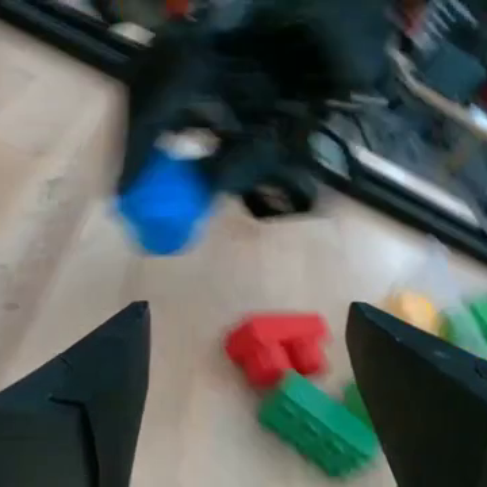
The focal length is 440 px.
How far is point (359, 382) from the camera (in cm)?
9.9
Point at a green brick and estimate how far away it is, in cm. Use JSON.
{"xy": [300, 413], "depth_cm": 23.9}
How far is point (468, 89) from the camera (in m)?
1.952
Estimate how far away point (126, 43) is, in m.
0.478
